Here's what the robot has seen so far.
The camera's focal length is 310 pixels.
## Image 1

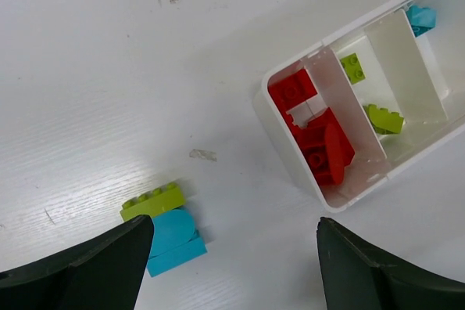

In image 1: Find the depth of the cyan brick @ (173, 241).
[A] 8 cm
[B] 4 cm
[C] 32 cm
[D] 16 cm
C
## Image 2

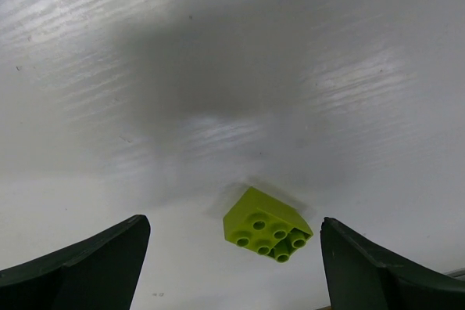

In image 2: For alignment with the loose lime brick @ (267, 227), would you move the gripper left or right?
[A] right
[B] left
A
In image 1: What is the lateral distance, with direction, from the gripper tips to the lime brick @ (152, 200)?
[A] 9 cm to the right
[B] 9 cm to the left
B
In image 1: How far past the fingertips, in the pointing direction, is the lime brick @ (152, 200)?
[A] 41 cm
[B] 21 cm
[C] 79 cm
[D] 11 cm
D
